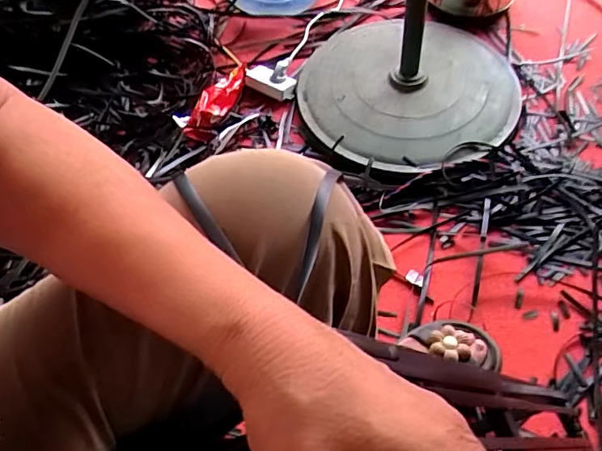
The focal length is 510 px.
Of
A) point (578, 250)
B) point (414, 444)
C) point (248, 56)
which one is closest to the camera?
point (414, 444)

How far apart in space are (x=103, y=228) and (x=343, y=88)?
0.906 metres

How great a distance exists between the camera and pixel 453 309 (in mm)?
801

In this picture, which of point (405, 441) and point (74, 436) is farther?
point (74, 436)

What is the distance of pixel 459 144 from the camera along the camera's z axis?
3.157ft

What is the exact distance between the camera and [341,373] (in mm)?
192

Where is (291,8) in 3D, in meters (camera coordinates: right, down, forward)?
(-0.024, -0.556, 1.317)

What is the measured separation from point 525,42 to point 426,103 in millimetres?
517

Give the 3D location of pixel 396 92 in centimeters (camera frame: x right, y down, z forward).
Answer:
(19.4, -26.9, 103.9)

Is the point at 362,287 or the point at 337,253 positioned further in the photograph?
the point at 362,287

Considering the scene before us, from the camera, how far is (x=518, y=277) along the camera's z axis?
0.837 meters

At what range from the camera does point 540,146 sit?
1.000 meters

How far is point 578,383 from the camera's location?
0.750 m

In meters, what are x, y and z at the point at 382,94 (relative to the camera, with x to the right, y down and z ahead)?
(0.165, -0.266, 1.042)

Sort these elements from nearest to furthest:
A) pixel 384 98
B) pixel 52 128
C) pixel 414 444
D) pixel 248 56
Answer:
pixel 414 444 < pixel 52 128 < pixel 384 98 < pixel 248 56

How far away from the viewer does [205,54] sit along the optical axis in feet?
3.735

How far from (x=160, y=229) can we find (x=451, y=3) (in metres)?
1.183

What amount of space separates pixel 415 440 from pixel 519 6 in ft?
4.372

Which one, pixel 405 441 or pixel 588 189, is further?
pixel 588 189

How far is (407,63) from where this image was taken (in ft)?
3.333

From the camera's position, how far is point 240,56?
1.197m

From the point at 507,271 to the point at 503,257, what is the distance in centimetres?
2.4

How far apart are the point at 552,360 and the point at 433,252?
24.0 cm
